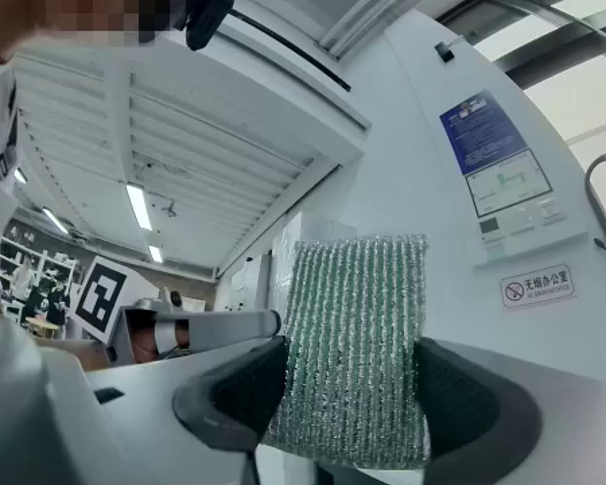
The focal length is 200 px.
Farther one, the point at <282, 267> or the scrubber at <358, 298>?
point at <282, 267>

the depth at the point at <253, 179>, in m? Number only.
2.28

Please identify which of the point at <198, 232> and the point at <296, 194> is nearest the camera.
point at <296, 194>

